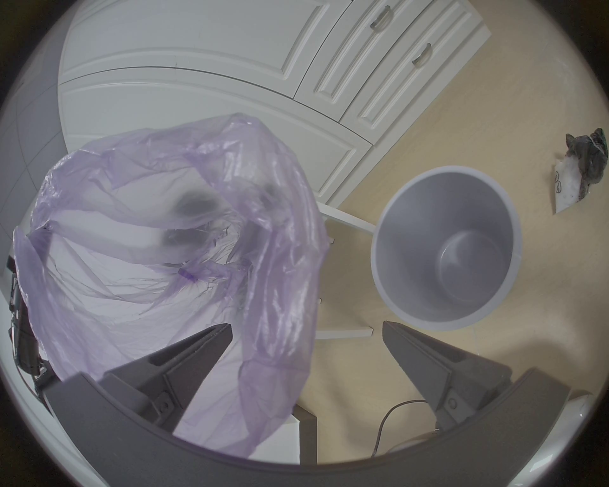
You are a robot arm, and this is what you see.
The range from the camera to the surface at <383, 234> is 11.3 inches.
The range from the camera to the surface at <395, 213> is 10.9 inches.
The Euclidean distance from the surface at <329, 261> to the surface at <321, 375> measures 22.6 inches.
